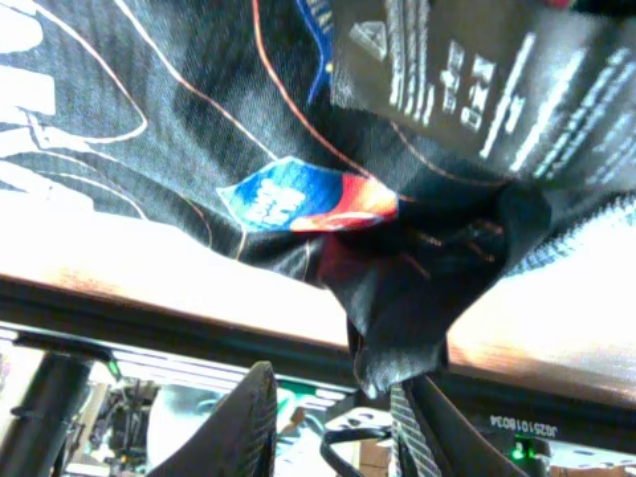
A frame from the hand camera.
Q: Work out how far point (243,319) is from the camera's viewpoint.
A: 212 millimetres
Q: Work out how far point (623,345) is from the camera's viewpoint.
A: 189 millimetres
Q: Please identify which of point (9,255) and point (33,440) is nearest the camera.
A: Point (9,255)
Q: Estimate the distance from the camera to point (600,399).
A: 256 millimetres
